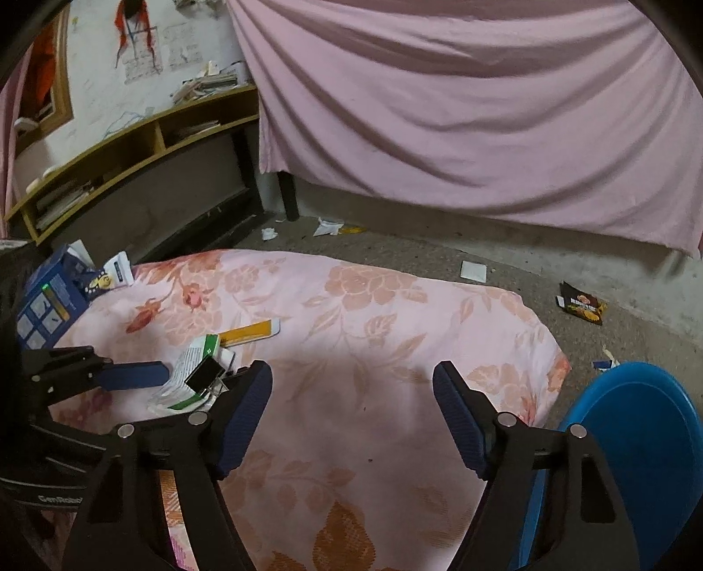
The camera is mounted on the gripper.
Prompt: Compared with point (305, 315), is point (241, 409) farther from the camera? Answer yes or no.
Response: no

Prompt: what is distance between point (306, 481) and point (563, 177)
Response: 87 centimetres

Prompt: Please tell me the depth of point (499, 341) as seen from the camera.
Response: 15 centimetres

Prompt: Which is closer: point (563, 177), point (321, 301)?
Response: point (321, 301)

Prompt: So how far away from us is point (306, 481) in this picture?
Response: 10 centimetres

